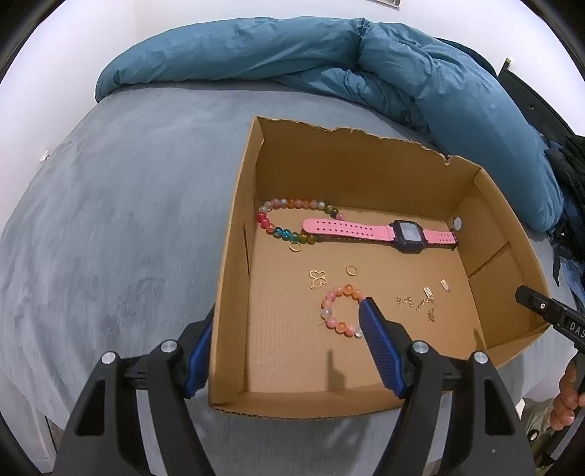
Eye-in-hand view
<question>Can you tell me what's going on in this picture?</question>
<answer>An open cardboard box with a few pieces of jewellery and a watch inside sits on a grey surface, with a dark gripper reaching in from the bottom edge.</answer>
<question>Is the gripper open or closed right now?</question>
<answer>It's open.</answer>
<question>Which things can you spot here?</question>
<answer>I can see a cardboard box, a watch with a pink strap, beaded bracelets, small gold-coloured jewellery pieces, a blue bundle of fabric, a grey cloth and dark gripper fingers.</answer>
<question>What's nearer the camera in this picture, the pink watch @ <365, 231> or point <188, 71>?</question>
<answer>the pink watch @ <365, 231></answer>
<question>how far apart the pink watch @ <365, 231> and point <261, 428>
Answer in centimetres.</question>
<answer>21.9 centimeters</answer>
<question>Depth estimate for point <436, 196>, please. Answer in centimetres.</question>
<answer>24.7 centimeters</answer>
